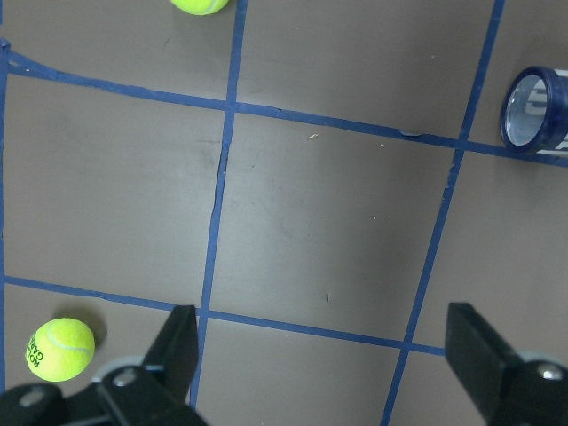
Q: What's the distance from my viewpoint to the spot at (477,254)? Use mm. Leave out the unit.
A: 456
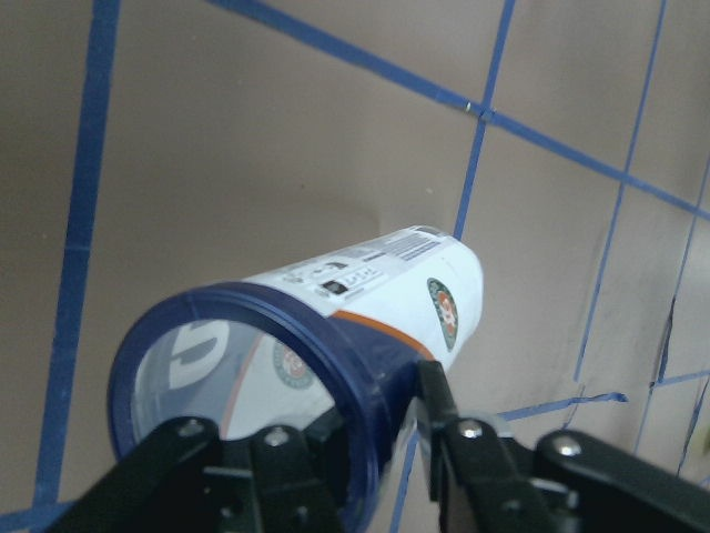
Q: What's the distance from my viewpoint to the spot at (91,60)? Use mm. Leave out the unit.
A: 204
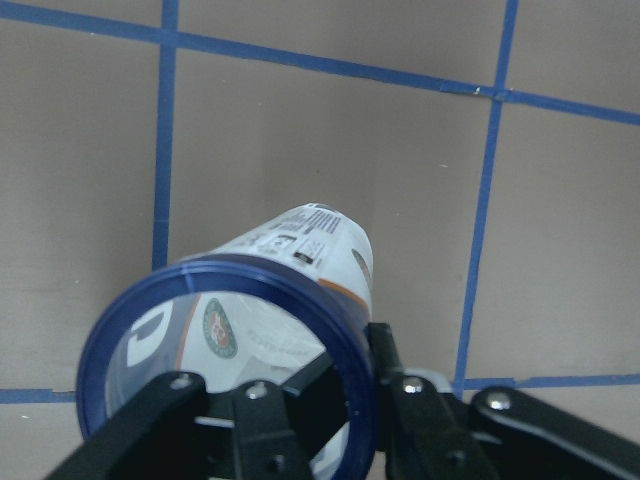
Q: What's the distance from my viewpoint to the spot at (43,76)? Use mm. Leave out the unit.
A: 281
